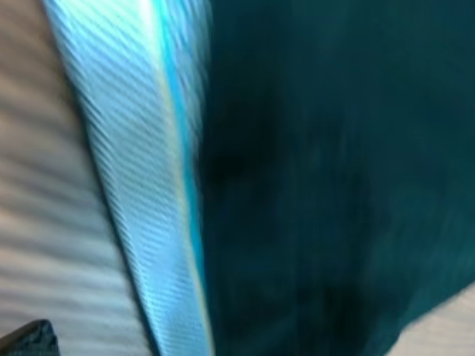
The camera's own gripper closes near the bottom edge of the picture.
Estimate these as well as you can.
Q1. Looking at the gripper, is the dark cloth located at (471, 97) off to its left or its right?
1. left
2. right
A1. 2

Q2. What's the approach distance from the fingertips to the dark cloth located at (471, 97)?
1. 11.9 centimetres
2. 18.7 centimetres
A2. 1

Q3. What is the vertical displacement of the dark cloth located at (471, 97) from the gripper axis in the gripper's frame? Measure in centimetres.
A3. up 1.9 centimetres

